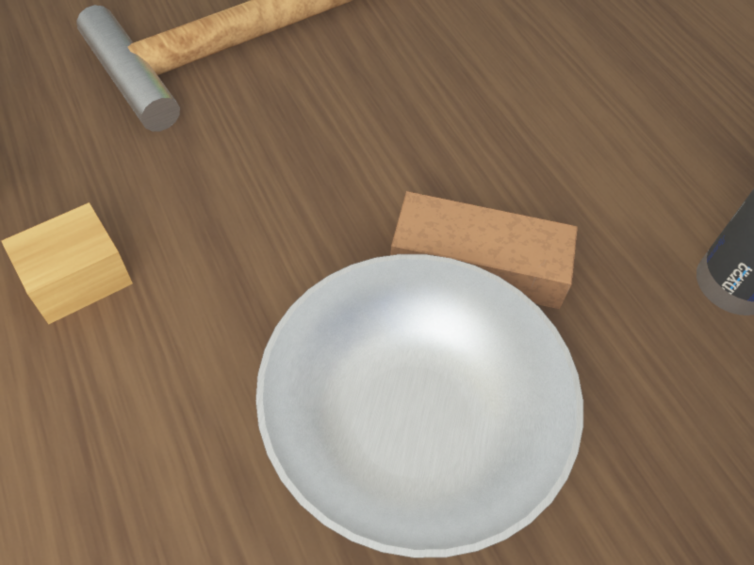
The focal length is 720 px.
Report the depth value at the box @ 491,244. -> The z-distance from the camera to the box @ 491,244 is 40.6 cm.
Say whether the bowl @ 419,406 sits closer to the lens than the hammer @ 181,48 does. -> yes
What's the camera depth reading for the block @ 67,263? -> In camera coordinates, the block @ 67,263 has a depth of 38.3 cm.
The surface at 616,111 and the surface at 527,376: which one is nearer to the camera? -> Between the surface at 527,376 and the surface at 616,111, the nearer to the camera turns out to be the surface at 527,376.
